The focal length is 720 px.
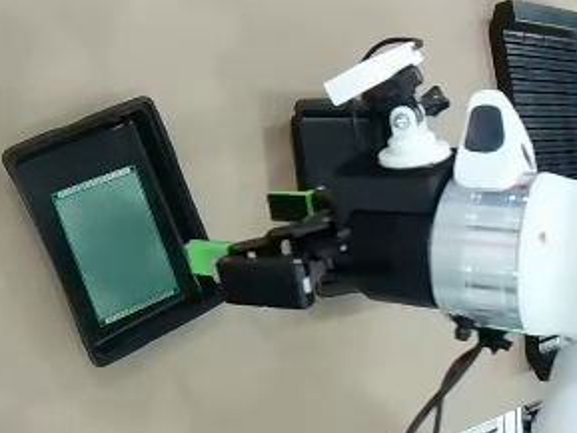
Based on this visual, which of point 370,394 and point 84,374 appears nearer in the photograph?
point 84,374

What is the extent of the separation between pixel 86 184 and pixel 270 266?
0.810 ft

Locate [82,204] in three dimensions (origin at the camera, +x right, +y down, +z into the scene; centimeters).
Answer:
(-17.0, -1.2, 58.4)

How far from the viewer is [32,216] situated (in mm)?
530

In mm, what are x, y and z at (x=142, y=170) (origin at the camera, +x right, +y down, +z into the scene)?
(-125, -41, 615)

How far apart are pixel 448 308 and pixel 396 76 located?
0.131 metres

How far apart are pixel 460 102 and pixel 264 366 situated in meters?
0.399

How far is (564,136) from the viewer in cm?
92.5

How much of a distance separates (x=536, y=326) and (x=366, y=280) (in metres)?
0.105

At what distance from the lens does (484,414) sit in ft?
2.765

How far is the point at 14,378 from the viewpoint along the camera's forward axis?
54.3cm

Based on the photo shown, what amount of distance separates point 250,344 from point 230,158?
0.175 meters

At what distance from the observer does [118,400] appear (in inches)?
23.33

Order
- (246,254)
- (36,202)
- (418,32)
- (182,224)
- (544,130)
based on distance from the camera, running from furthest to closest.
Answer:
(544,130), (418,32), (182,224), (36,202), (246,254)

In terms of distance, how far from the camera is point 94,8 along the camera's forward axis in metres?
0.601

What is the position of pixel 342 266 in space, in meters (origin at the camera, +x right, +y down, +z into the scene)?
(0.032, 0.029, 0.423)

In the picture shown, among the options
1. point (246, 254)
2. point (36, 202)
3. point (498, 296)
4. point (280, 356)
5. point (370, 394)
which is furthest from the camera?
point (370, 394)

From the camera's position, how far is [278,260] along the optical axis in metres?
0.407

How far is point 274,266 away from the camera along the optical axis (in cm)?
40.5

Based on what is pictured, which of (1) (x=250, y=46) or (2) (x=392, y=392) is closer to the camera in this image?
(1) (x=250, y=46)

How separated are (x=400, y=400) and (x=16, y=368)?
0.417 meters

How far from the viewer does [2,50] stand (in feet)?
1.821

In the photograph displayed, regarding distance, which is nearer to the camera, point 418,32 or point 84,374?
point 84,374
